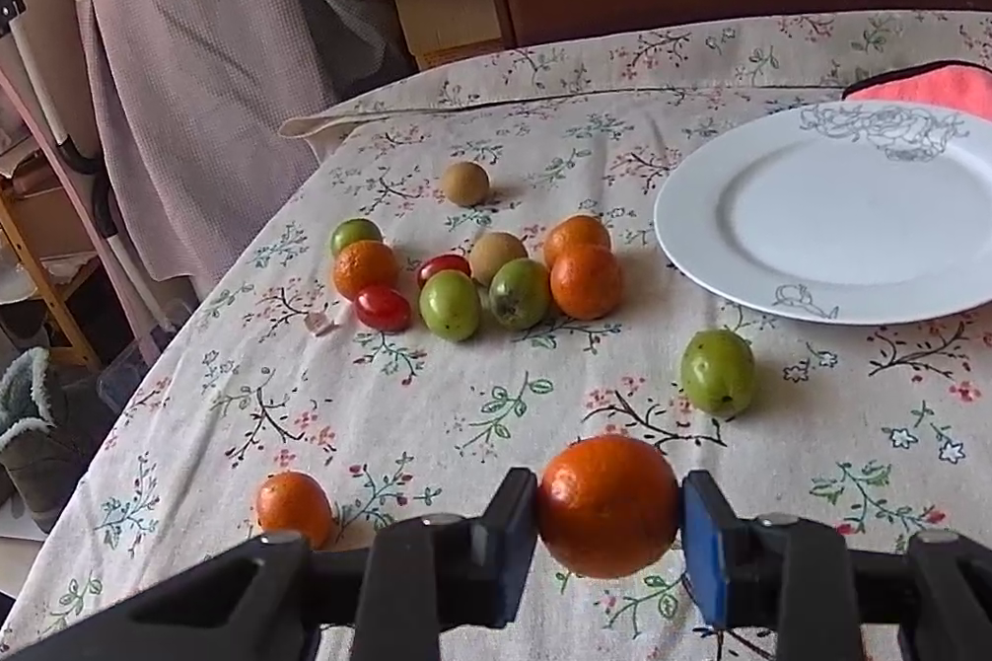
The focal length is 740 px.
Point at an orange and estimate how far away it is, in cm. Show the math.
Pixel: (608, 505)
Endpoints: (607, 433), (607, 579)
Size in pixels = 579 - 433 = 146 px
Physical size ~ 2.8 cm
Distance from the camera = focal length * physical size / size in pixels = 740 * 2.8 / 146 = 14.2 cm
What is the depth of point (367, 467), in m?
0.272
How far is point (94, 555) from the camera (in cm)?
25.8
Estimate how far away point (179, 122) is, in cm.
66.1
